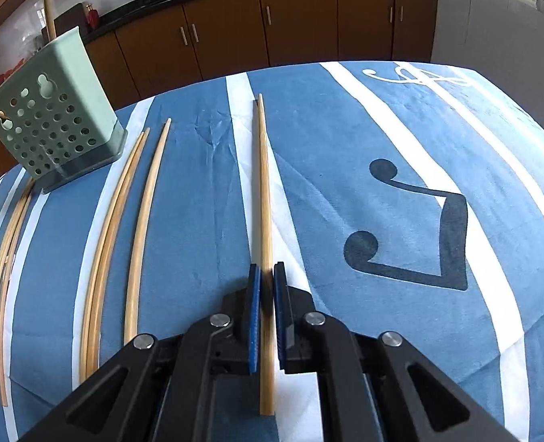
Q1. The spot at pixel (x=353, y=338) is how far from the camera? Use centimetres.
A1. 7.3 centimetres

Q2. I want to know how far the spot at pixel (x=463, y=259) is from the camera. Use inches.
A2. 4.7 inches

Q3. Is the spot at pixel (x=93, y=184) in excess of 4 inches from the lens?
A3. Yes

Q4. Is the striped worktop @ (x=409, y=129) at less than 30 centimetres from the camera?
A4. Yes

